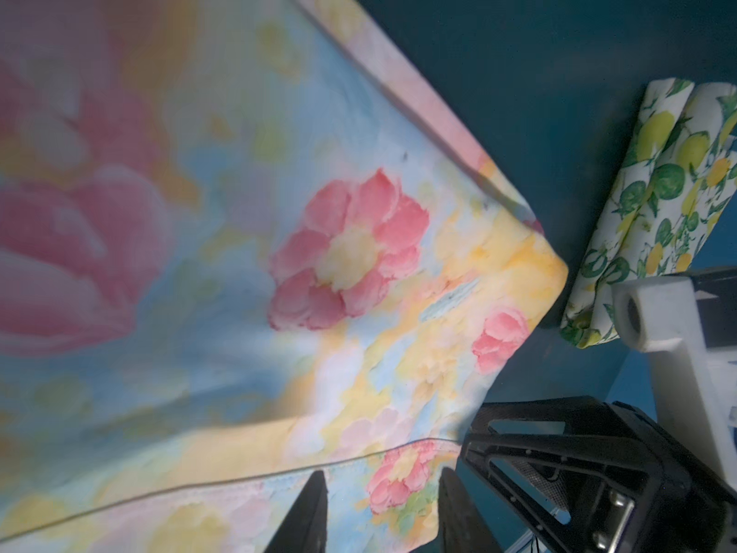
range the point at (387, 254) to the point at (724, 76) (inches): 15.3
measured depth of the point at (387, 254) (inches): 4.2
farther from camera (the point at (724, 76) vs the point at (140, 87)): point at (724, 76)
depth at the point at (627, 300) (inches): 5.4
